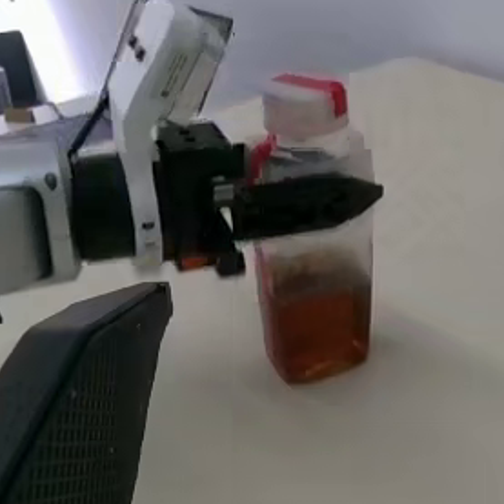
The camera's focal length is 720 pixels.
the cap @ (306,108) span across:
1.4 inches
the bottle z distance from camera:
13.6 inches
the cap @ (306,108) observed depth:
12.1 inches
